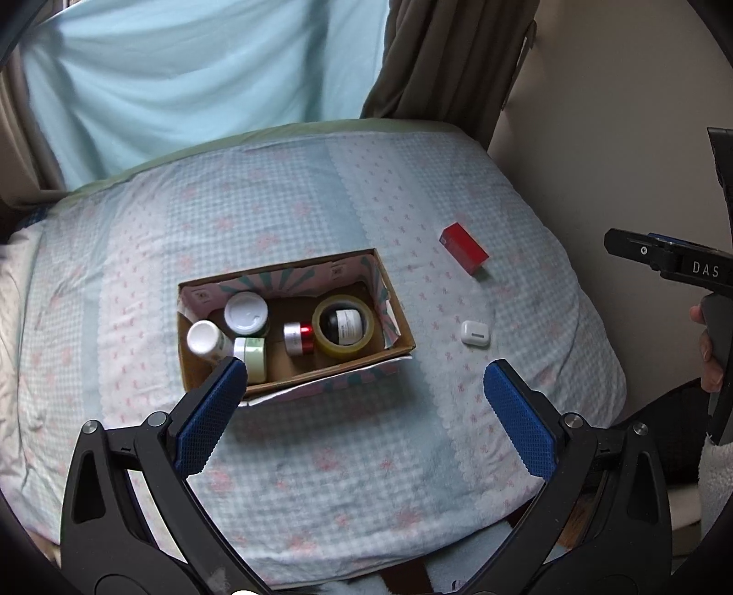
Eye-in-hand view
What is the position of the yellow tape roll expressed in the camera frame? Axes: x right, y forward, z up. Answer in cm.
[-3.9, 40.0, -10.5]
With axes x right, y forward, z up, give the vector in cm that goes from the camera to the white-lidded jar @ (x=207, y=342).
[-20.1, 30.8, -7.8]
